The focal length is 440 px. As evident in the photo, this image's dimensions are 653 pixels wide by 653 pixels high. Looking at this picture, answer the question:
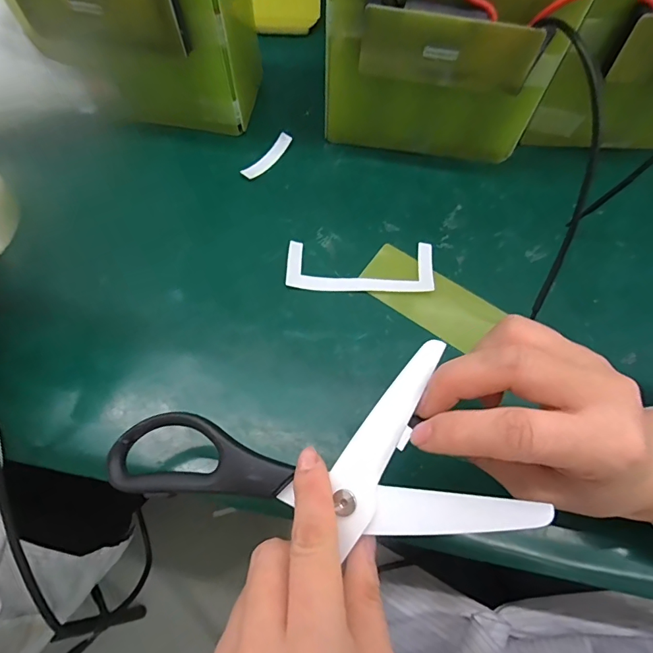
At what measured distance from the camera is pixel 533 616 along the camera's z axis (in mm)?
331

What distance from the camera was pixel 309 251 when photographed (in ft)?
1.001

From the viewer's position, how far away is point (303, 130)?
1.141 ft

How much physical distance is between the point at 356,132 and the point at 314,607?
0.297 meters

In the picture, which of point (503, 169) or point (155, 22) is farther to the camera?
point (503, 169)

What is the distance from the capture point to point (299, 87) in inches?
14.43

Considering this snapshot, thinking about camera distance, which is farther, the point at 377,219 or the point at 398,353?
the point at 377,219

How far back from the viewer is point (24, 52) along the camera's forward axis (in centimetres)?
30.7

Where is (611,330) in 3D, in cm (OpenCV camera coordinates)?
(18.4, 0.2, 28.5)

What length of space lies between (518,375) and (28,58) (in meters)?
0.374

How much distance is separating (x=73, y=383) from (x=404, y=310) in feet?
0.681

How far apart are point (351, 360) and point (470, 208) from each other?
0.474ft

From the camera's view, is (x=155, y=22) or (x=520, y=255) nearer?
(x=155, y=22)

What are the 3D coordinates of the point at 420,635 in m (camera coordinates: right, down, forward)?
(0.072, 0.238, 0.338)

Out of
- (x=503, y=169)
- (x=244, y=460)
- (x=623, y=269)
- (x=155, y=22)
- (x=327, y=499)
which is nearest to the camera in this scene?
(x=327, y=499)

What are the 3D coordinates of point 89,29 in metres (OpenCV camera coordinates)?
(-0.145, -0.182, 0.273)

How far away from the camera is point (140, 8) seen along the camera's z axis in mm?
254

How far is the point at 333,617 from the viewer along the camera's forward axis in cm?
13.8

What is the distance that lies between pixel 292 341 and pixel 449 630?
25.6cm

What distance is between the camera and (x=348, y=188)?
12.88 inches

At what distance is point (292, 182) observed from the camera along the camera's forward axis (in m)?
0.330

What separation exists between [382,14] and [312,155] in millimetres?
114

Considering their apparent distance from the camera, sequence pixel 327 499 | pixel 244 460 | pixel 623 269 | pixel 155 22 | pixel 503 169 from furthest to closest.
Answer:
pixel 503 169 > pixel 623 269 > pixel 155 22 > pixel 244 460 > pixel 327 499
